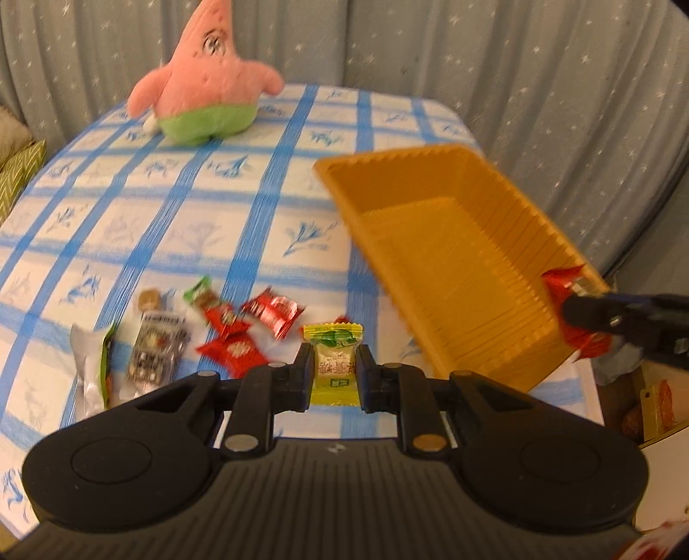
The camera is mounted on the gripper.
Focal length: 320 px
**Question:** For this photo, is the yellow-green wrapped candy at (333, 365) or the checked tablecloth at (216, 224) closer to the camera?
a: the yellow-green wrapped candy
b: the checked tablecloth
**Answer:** a

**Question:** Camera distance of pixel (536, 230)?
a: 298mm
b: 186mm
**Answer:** a

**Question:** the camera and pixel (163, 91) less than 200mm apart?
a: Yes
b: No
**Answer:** b

